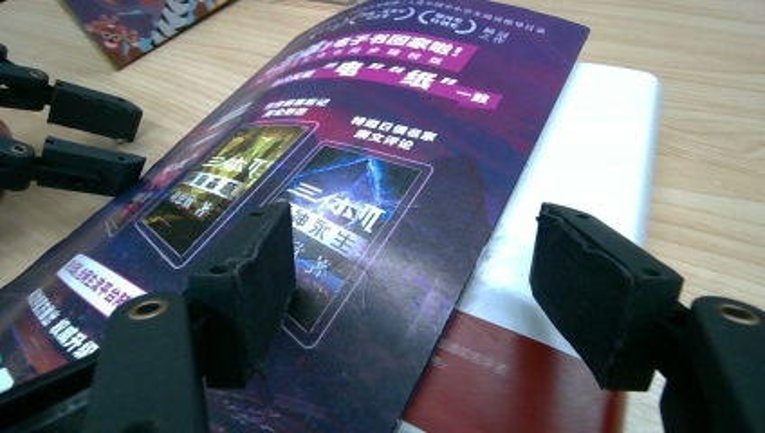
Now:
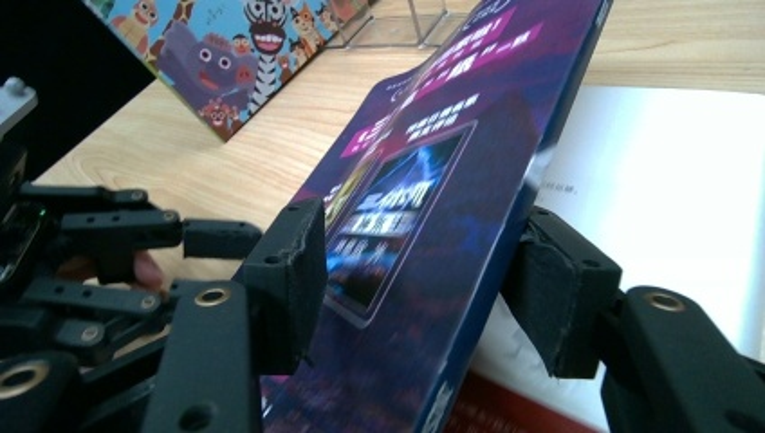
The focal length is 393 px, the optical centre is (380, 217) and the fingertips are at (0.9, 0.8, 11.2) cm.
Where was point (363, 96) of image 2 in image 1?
[288, 44]
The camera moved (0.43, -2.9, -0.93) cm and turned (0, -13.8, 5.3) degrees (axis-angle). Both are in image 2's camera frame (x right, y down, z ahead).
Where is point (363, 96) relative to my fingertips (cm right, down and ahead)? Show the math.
Match in image 1: (288, 44)
Lens distortion: small
Corrected for the turn = (288, 44) rotated by (0, 13.8, -5.3) degrees = (369, 54)
Shift in y = 54 - 96 = -42 px
Pixels from centre = 54 - 217 = -163 px
Depth = (focal length * move down - pixels from centre * move ahead) / shift = (393 * (-2.9) - (-163) * (-0.93)) / (-42) = (-1139.7 - 151.59) / (-42) = -1291.29 / (-42) = 30.7 cm
Right of the camera = (x - centre x) * depth / focal length = (363 - 380) * 30.7 / 393 = -1.3 cm
Down from the camera = (y - centre y) * depth / focal length = (96 - 217) * 30.7 / 393 = -9.5 cm
From the fingertips = (right, down, depth) - fingertips = (-1.3, -9.5, 30.7) - (0.9, 0.8, 11.2) = (-2.2, -10.3, 19.5) cm
Is that point where the fingertips would close? no
